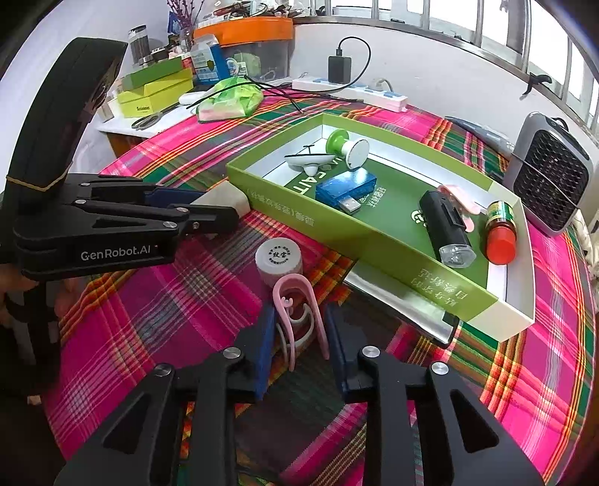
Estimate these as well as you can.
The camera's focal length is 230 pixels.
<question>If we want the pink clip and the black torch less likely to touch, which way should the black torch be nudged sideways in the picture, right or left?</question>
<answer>Right</answer>
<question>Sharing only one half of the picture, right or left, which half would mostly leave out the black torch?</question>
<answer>Left</answer>
